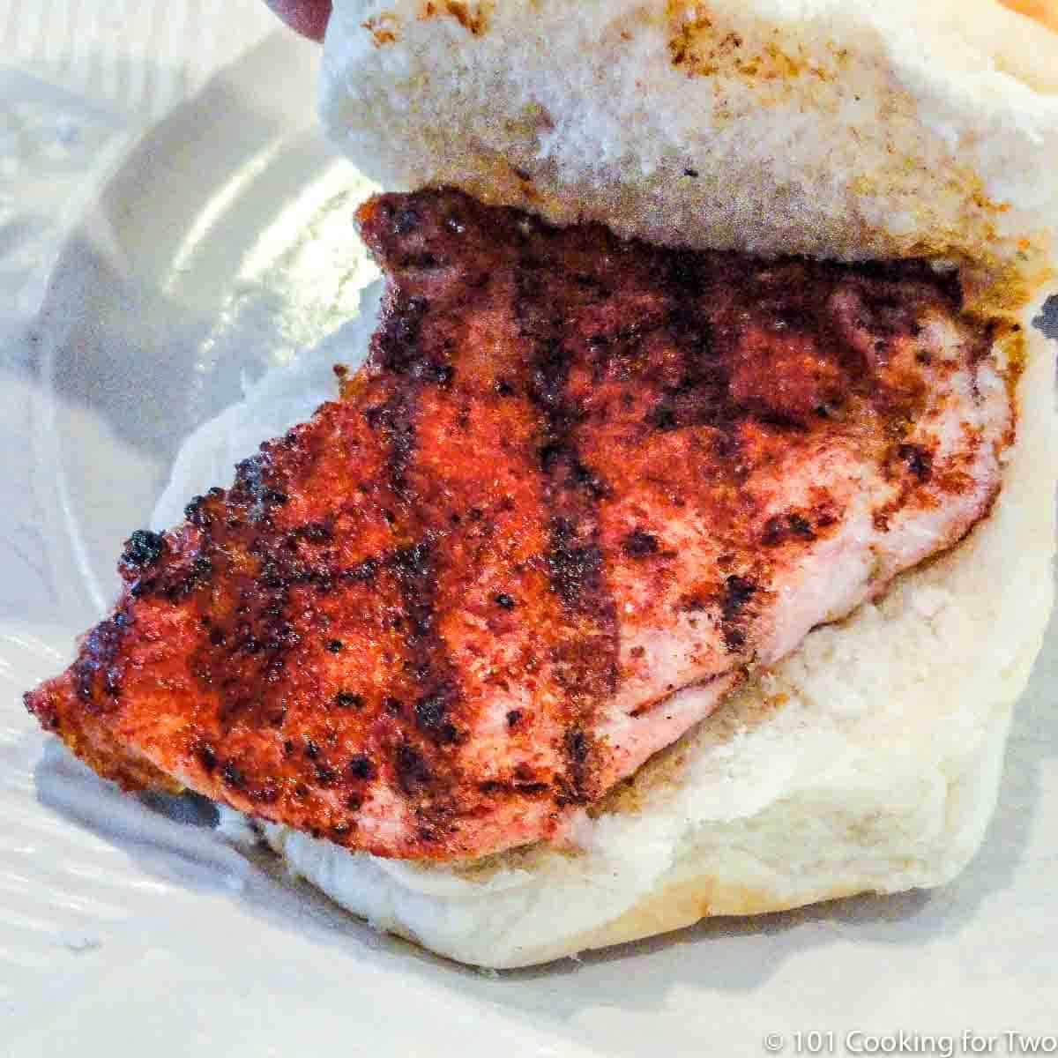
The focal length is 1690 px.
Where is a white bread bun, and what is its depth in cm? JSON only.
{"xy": [757, 761], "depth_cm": 20.1}
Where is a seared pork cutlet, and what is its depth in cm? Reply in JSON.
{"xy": [538, 532], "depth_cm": 20.0}
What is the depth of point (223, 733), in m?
0.196
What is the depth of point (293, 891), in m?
0.214
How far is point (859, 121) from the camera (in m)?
0.198
